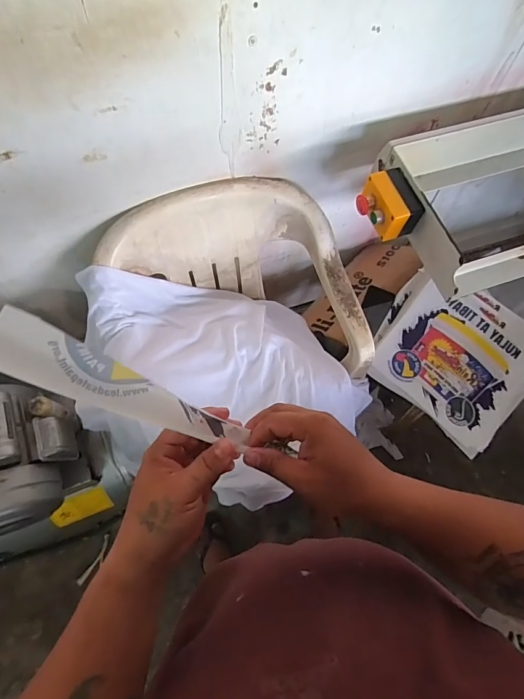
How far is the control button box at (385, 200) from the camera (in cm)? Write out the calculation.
Opposite edges: (370, 174), (407, 234)
True span ≈ 13.7 cm
Apparent span = √((407 - 370)² + (234 - 174)²) = 70 px
Focal length ≈ 380 px
Depth = focal length × true span / apparent span = 380 × 13.7 / 70 = 74.4 cm
